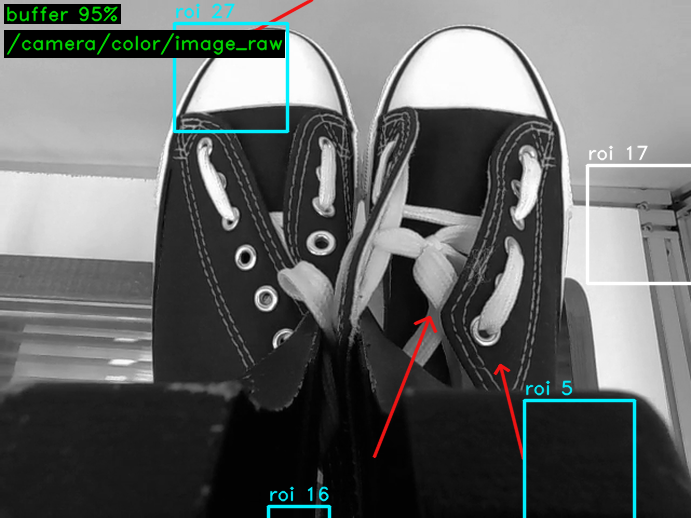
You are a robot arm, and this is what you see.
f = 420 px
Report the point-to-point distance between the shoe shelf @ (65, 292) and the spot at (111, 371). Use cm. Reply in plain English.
Around 18.4 cm, point to point.
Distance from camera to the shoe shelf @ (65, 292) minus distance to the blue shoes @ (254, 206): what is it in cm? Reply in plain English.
It's 4.6 cm deeper.
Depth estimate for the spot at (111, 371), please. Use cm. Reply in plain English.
The depth is 35.4 cm.
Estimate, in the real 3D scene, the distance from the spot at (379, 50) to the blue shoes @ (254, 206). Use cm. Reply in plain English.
roughly 26.5 cm
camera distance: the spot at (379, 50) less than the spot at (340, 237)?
no
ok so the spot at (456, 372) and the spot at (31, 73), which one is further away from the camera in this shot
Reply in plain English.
My answer is the spot at (31, 73).
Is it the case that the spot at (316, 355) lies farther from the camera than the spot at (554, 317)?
no
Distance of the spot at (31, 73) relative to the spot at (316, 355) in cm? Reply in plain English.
About 47.2 cm apart.
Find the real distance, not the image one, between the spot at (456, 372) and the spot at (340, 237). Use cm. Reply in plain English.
About 6.0 cm.
